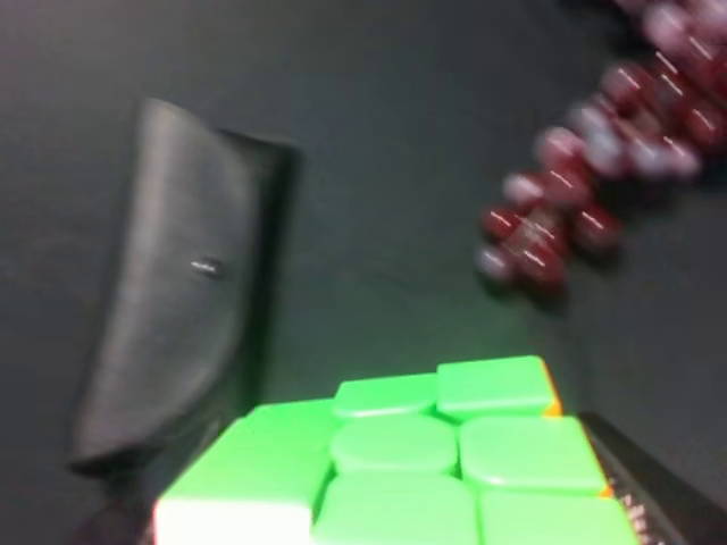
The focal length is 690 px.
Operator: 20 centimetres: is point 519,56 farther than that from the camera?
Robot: Yes.
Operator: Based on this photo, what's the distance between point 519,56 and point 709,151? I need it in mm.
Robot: About 99 millimetres.
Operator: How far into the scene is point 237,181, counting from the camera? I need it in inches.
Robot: About 12.4 inches.
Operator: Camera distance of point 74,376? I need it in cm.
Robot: About 32.4 centimetres.
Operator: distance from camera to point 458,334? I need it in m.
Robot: About 0.303 metres.
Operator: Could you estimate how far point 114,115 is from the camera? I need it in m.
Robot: About 0.366 metres.
